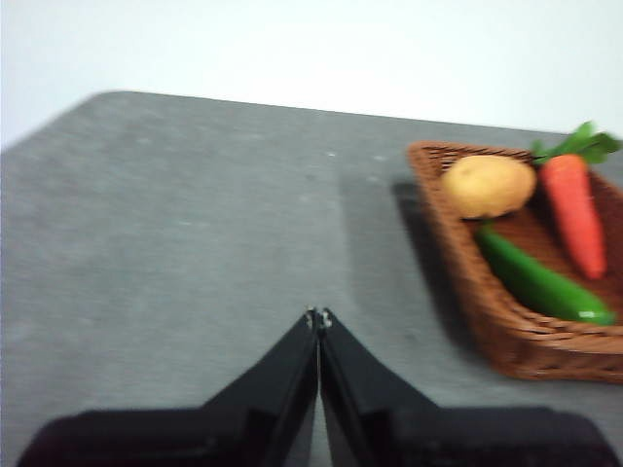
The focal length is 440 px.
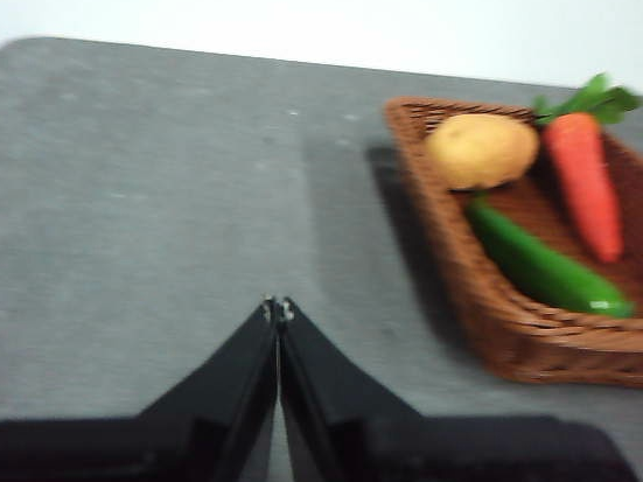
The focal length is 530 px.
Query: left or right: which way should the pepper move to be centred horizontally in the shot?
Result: Left.
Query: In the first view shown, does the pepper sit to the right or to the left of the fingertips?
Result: Right.
